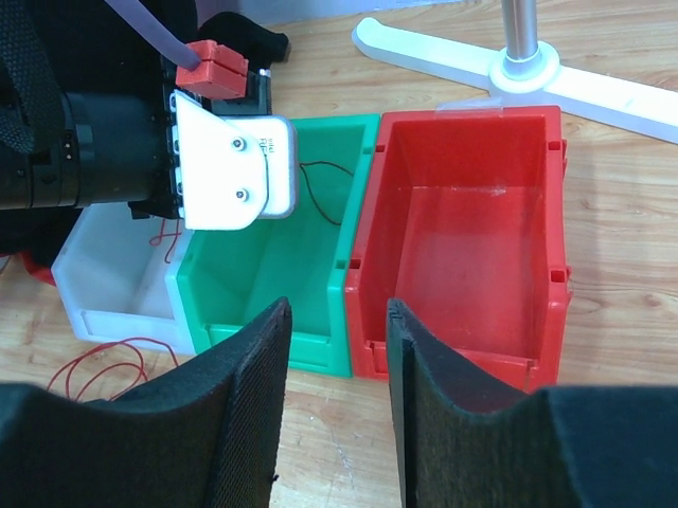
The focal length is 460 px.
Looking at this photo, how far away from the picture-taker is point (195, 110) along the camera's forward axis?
17.7 centimetres

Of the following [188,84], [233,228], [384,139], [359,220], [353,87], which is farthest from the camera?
[353,87]

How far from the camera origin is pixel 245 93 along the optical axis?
173mm

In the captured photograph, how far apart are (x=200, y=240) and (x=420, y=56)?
274 mm

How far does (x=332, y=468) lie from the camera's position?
300mm

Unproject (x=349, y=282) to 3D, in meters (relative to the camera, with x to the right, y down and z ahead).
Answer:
(0.006, 0.016, 0.269)

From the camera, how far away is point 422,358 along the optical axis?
93 millimetres

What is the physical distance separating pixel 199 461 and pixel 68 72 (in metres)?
0.430

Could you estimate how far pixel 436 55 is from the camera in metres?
0.424

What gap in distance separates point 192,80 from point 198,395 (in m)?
0.124

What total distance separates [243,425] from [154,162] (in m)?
0.179

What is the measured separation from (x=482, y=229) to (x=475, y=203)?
0.080 ft

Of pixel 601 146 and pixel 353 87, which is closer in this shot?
pixel 601 146

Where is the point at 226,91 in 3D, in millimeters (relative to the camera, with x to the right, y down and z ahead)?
(-41, -59, 166)

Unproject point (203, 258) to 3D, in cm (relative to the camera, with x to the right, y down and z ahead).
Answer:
(-9.5, 0.3, 32.5)

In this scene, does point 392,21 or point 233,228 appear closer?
point 233,228

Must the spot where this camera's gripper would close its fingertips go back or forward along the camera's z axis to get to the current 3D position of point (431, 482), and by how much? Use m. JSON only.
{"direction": "back", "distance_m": 0.083}

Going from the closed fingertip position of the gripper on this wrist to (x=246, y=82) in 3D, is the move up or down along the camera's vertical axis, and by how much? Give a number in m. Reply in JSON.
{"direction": "up", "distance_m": 0.084}

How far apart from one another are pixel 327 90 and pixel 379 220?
237 millimetres

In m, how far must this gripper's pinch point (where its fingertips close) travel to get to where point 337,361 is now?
0.150

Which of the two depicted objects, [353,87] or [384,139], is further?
[353,87]

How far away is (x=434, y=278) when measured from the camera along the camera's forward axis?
337 millimetres

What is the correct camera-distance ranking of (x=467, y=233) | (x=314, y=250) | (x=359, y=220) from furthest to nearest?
(x=314, y=250)
(x=467, y=233)
(x=359, y=220)

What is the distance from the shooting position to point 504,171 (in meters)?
0.339

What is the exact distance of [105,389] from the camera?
38.7 centimetres

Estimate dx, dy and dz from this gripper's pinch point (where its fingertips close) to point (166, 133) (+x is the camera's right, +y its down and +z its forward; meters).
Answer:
(-0.086, -0.078, 0.079)

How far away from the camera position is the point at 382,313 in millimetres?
313
